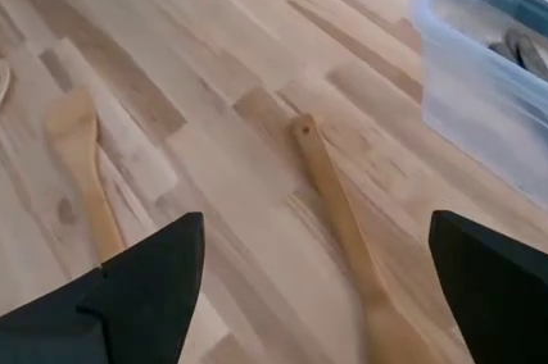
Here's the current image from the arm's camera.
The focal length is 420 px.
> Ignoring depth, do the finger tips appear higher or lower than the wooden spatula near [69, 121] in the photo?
lower
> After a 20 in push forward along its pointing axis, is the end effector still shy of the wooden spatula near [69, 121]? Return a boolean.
false
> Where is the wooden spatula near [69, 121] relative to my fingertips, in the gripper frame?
10.1 in to the left, 2.9 in down and 14.1 in forward
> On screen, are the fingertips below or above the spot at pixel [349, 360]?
above
